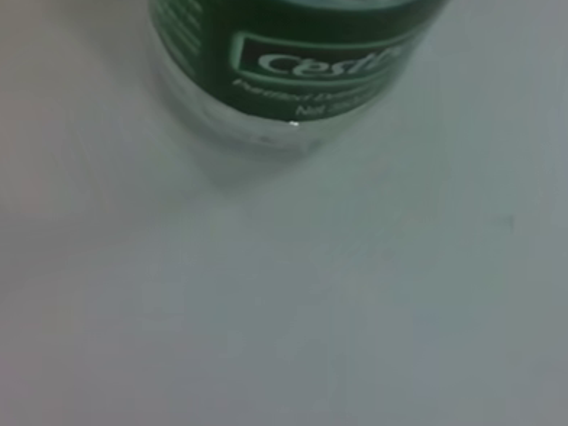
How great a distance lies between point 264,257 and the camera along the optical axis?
0.674 ft

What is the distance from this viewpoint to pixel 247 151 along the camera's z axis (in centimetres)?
21.1

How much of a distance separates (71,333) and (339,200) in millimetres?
68

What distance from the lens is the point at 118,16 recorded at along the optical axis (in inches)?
8.45

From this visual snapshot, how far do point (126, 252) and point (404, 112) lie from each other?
0.08 meters

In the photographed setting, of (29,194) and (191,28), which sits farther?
(29,194)

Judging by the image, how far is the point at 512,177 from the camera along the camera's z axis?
8.53 inches

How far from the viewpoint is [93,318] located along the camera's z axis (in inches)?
7.81

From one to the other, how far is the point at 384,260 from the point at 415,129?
3.4cm

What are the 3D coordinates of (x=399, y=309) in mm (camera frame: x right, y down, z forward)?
(27, 23, 206)

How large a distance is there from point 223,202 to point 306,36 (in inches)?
2.85

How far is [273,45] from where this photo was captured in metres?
0.15

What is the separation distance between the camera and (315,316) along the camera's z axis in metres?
0.20

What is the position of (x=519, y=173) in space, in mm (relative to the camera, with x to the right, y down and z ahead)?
(58, -10, 217)

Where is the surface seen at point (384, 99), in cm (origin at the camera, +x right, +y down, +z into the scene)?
(2.5, -2.8, 21.8)

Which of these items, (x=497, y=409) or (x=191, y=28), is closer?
(x=191, y=28)

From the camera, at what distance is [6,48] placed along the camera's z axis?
21.0 centimetres

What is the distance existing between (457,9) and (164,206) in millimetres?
90

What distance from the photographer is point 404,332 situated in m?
0.20

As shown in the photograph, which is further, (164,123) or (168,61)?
(164,123)

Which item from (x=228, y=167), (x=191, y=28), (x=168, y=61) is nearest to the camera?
(x=191, y=28)

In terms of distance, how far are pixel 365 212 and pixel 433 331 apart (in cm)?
3.2

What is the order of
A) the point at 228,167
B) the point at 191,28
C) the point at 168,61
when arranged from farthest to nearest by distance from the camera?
the point at 228,167 > the point at 168,61 > the point at 191,28
